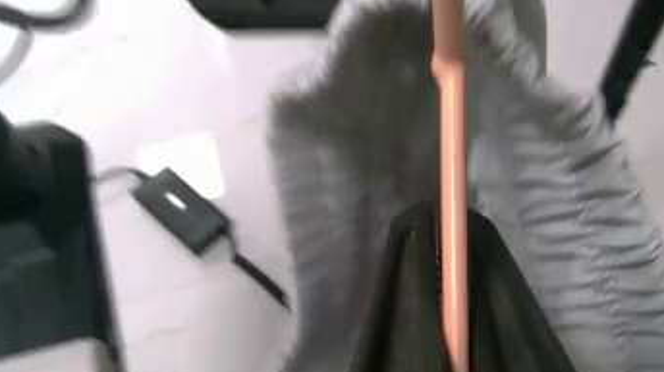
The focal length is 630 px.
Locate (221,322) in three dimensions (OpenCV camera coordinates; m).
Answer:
(-0.213, 0.266, 1.204)

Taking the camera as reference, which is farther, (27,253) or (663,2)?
(663,2)

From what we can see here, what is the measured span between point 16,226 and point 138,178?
2.868 ft

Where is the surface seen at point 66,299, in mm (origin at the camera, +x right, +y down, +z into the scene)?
(-203, 89, 490)

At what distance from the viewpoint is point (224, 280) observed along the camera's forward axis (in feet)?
4.11

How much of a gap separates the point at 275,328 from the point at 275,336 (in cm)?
1.5

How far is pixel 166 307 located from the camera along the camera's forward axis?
1.23 metres

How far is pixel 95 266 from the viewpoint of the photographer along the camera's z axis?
511 millimetres

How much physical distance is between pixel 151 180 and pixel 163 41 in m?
0.42

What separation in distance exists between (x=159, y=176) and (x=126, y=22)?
0.49 meters

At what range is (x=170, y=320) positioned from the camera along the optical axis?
3.969 feet

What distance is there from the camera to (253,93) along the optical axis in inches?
59.16

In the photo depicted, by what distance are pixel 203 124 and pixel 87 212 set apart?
939 mm

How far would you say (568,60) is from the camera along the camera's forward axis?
58.47 inches

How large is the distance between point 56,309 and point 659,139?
128.4 centimetres

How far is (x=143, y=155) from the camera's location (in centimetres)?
141.5

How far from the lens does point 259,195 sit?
1360 mm

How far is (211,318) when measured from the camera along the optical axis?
120.8 centimetres

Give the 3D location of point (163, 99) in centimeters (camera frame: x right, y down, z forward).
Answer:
(-38.7, -19.6, 149.6)
